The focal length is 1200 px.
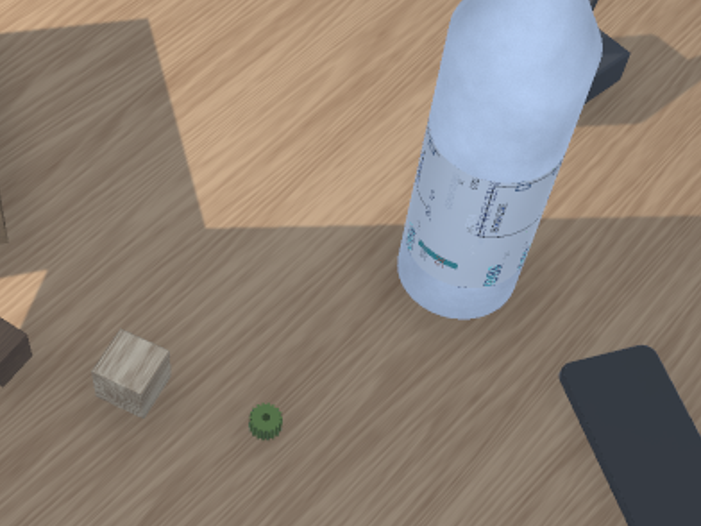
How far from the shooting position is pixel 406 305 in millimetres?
867

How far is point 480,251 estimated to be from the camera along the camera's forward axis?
79.6 cm

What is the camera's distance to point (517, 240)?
0.798m

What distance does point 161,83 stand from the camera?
967mm

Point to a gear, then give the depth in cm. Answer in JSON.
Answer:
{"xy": [265, 421], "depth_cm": 78.8}

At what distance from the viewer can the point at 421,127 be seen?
964 millimetres

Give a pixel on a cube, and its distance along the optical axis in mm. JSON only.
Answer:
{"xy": [131, 373], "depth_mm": 772}
